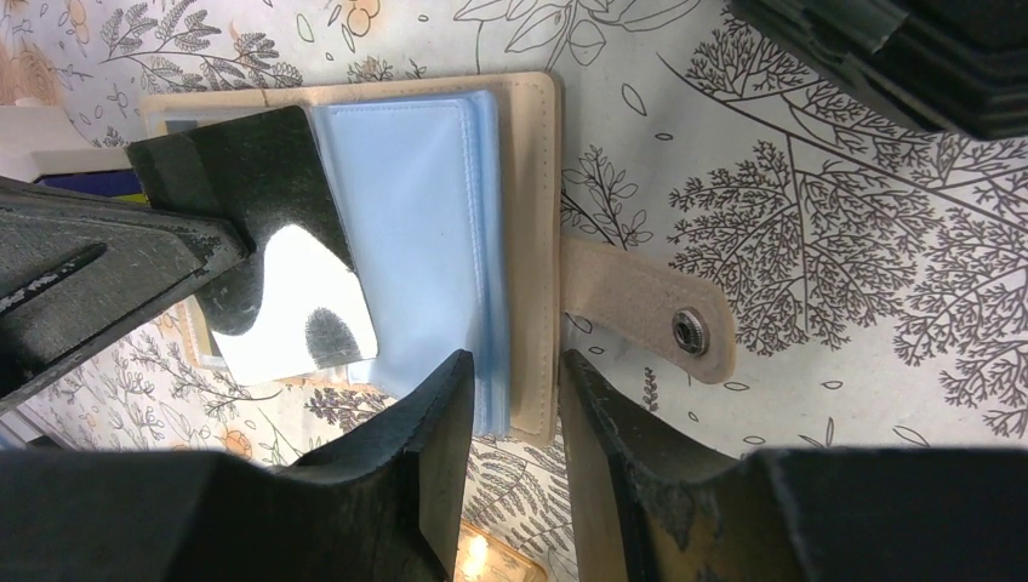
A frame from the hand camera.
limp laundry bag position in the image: limp laundry bag not visible
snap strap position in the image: (643, 309)
